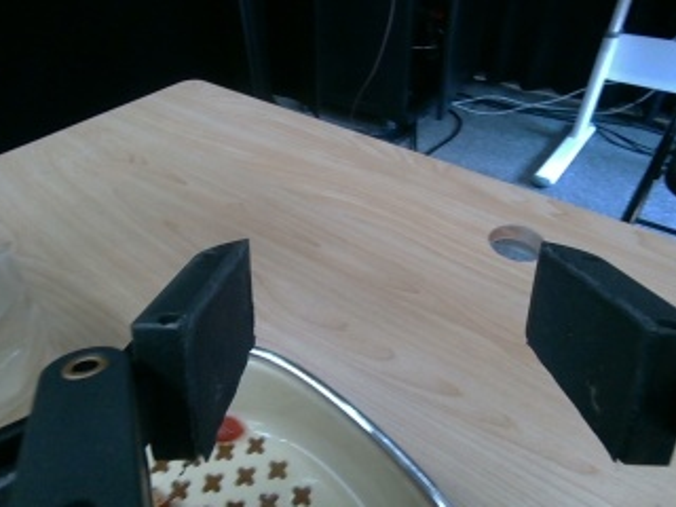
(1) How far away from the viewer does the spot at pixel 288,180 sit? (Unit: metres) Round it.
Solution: ~0.48 metres.
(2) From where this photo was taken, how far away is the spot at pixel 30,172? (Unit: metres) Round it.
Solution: ~0.51 metres.
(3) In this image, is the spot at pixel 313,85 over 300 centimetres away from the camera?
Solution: No.
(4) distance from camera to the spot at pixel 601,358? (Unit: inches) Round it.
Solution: ~3 inches.
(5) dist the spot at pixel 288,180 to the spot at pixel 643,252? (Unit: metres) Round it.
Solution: ~0.34 metres.
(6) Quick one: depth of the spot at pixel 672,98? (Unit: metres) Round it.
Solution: ~1.70 metres.
